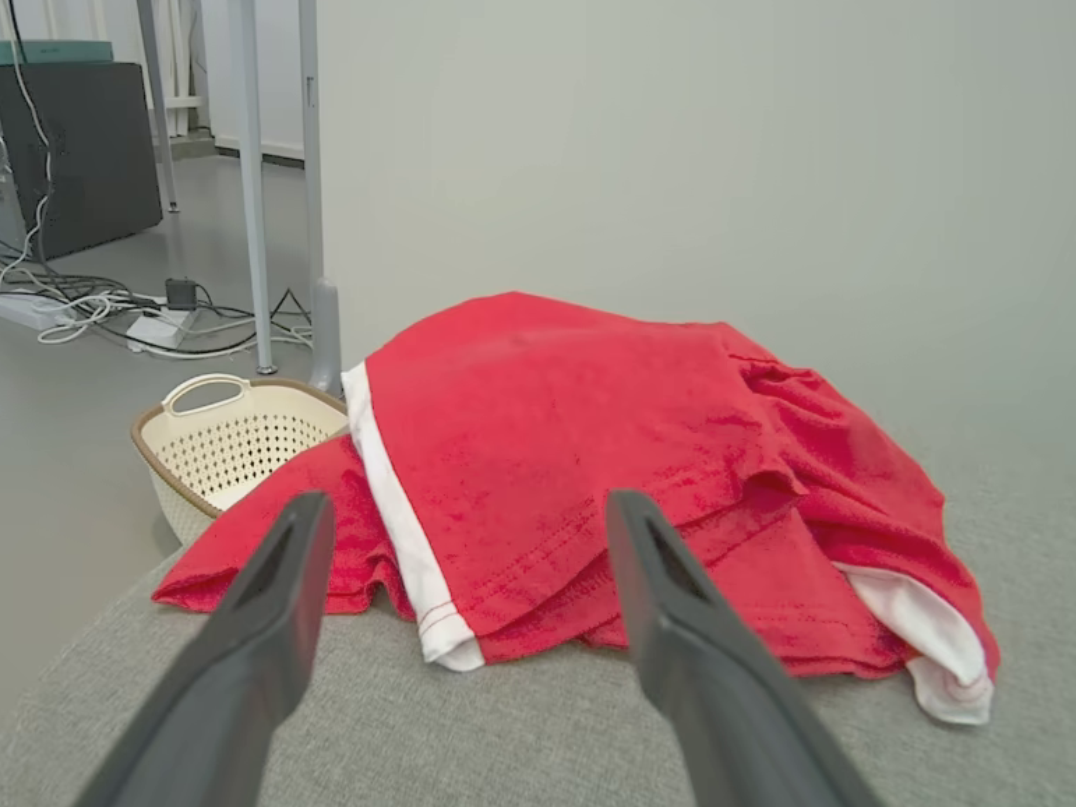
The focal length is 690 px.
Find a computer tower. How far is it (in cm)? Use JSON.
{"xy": [90, 105], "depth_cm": 147.6}
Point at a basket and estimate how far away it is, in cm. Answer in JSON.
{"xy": [214, 447], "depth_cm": 88.9}
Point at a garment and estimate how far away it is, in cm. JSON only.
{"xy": [536, 401], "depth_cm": 27.7}
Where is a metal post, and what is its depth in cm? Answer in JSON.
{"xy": [264, 335], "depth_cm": 125.7}
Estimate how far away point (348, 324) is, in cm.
103.0
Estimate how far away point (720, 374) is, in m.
0.261
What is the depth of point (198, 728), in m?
0.068
